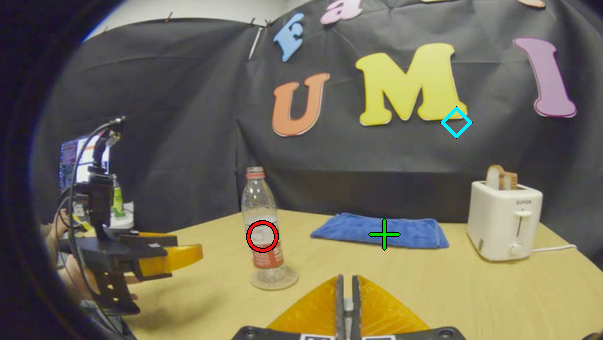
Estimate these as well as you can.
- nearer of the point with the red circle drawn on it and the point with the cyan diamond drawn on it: point with the red circle drawn on it
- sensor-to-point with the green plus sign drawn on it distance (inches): 19.0
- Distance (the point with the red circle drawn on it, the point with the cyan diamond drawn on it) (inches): 23.2
